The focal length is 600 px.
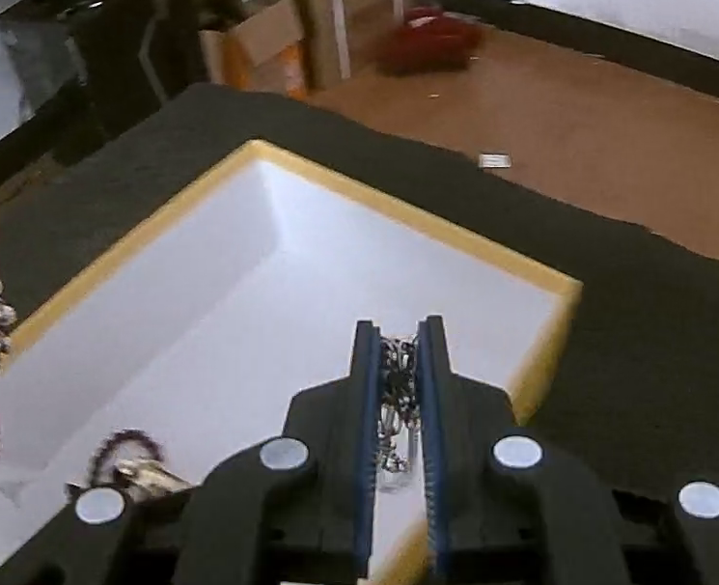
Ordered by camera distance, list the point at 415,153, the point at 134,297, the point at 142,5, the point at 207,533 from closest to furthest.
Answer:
the point at 207,533 < the point at 134,297 < the point at 415,153 < the point at 142,5

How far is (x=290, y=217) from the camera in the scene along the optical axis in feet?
1.468

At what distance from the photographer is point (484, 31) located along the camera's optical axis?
158.5 cm

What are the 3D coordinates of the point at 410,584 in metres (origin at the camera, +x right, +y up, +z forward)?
(0.026, -0.170, 0.313)

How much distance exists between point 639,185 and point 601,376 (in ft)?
3.005

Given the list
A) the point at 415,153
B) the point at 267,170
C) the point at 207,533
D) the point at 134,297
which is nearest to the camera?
the point at 207,533

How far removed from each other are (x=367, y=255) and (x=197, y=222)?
0.120 metres

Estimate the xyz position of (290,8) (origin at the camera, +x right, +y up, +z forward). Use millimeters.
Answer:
(-161, 625, 1205)

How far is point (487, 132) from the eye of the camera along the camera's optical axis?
129.0 centimetres

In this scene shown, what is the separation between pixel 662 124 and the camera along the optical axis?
126.9 centimetres

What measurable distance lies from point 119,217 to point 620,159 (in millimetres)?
1074

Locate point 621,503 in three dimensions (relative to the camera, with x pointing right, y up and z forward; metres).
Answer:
(0.038, -0.033, 0.078)

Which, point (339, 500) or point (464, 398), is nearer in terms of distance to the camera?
point (339, 500)

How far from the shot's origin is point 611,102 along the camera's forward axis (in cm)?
133.4

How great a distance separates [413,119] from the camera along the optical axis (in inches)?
53.09

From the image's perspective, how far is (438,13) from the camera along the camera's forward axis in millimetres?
1505

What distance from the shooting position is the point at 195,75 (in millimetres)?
1054

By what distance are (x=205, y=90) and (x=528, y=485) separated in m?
0.675

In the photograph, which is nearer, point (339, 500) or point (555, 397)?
point (339, 500)

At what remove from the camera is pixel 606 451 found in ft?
1.151

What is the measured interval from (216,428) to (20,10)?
1.126m

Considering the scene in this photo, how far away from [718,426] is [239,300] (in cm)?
36.2

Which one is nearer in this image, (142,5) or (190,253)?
(190,253)
